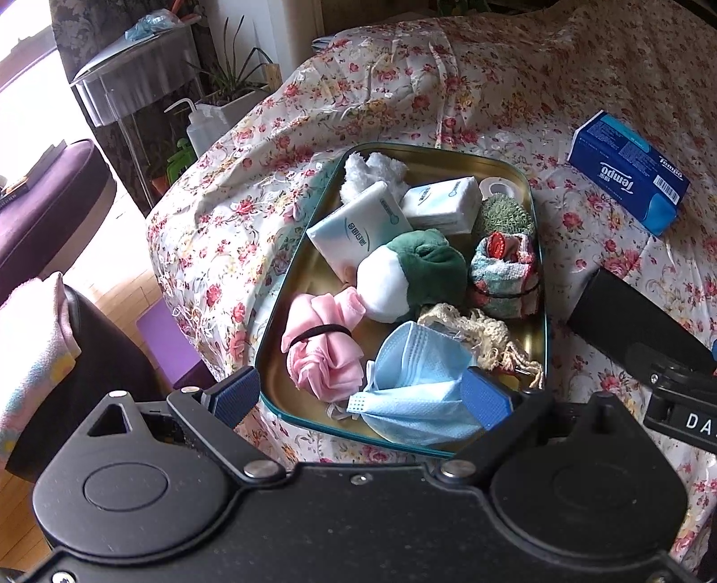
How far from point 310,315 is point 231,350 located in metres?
0.100

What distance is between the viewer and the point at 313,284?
11.03 inches

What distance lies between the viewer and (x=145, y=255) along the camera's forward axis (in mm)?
859

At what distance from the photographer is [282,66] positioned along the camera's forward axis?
1.610 feet

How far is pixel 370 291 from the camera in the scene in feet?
0.745

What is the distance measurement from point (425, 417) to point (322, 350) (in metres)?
0.074

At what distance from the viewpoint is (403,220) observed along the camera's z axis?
0.266 m

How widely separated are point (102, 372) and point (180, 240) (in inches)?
10.50

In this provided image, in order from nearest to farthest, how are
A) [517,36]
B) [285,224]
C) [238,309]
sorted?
[238,309] < [285,224] < [517,36]

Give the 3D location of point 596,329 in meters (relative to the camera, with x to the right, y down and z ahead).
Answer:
(0.210, 0.033, 0.246)

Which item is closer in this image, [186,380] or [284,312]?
[284,312]

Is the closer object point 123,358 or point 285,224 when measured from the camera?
point 285,224

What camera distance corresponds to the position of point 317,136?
38.6 centimetres

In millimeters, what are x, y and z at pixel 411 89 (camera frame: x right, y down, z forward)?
(62, -259, 369)

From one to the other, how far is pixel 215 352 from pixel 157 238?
0.199 m

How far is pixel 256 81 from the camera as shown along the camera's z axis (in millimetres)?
563

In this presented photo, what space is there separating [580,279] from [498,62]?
0.335 m

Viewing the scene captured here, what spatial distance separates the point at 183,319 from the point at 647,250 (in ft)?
1.921

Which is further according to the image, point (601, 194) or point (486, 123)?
point (486, 123)

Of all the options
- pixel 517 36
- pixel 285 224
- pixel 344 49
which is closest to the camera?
pixel 285 224

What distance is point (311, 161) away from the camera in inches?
14.68

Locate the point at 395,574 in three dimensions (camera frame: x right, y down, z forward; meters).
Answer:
(0.005, 0.041, 0.036)

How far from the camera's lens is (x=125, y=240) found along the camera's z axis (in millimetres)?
920
